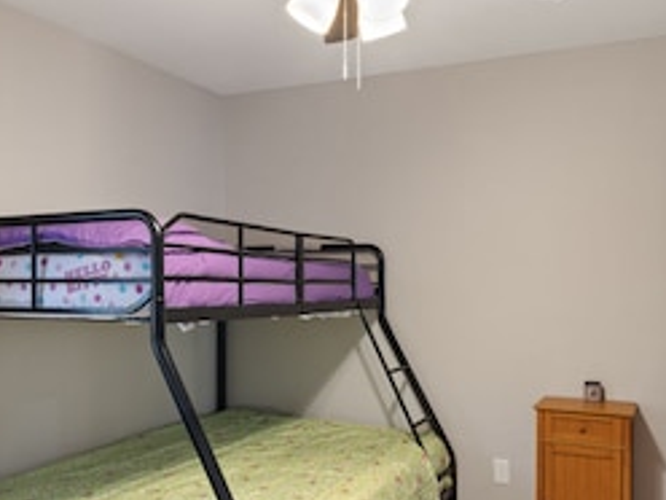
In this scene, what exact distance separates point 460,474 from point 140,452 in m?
1.57

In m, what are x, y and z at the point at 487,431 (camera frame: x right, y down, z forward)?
(0.74, 0.88, 3.74)

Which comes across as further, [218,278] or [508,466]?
[508,466]

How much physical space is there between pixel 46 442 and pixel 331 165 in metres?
2.00

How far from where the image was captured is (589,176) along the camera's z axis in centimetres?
361

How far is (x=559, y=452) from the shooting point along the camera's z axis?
326cm

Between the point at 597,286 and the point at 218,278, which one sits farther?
the point at 597,286

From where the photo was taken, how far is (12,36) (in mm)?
3016

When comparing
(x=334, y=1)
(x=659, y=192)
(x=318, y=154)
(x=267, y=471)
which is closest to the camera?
(x=334, y=1)

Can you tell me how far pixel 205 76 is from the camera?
404cm

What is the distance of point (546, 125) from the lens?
370 cm

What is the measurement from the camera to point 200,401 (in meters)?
4.17

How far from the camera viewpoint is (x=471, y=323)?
3.80 meters

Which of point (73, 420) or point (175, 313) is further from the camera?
point (73, 420)

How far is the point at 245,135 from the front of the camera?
4368 mm

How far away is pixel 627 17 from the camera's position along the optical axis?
3291mm

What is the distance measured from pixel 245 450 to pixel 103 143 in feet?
4.94

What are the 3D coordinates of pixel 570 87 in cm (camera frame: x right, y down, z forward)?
(107, -72, 366)

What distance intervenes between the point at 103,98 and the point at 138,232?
149cm

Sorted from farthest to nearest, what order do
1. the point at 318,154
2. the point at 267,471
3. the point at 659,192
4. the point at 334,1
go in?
1. the point at 318,154
2. the point at 659,192
3. the point at 267,471
4. the point at 334,1

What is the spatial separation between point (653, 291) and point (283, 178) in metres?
1.93

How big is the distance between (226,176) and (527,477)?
7.43 feet

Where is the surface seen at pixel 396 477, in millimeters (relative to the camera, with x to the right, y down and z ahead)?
(242, 893, 2992)
